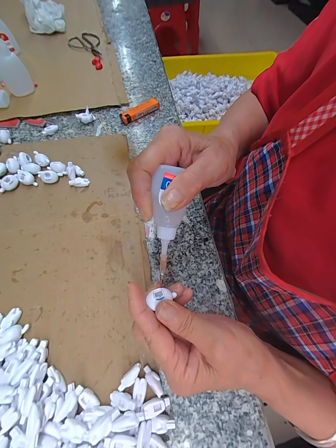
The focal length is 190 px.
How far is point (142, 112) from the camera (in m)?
0.368
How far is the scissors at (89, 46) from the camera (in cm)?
45.1
